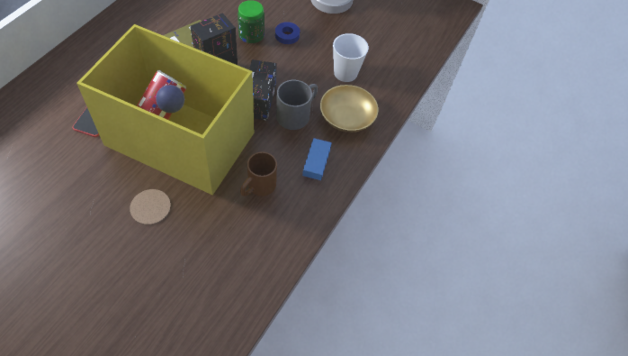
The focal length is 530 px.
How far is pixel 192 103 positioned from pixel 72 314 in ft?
1.830

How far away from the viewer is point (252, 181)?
1175 mm

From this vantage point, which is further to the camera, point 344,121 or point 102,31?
point 102,31

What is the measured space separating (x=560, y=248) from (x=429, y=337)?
61.7 centimetres

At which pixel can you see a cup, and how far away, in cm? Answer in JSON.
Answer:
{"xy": [348, 50], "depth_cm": 141.3}

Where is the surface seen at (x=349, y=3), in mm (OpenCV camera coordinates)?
(104, -517, 1553)

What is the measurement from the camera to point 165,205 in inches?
46.38

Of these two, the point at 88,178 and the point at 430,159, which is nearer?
the point at 88,178

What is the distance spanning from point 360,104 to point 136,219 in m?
0.622

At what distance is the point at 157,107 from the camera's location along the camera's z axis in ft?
3.747

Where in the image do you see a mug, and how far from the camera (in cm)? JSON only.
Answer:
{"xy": [260, 168], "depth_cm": 122.8}

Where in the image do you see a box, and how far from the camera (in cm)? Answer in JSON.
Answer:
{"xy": [263, 86], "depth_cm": 128.7}

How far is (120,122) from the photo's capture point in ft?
3.674

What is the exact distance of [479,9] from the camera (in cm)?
162.1

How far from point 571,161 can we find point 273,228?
1.507 metres

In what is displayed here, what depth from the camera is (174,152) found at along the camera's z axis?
1.122 m

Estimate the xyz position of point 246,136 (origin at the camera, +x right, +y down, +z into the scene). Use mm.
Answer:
(-163, -99, 1260)

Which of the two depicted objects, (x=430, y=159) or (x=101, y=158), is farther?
(x=430, y=159)

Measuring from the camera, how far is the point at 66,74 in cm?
135.9

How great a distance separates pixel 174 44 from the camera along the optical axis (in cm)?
115.5
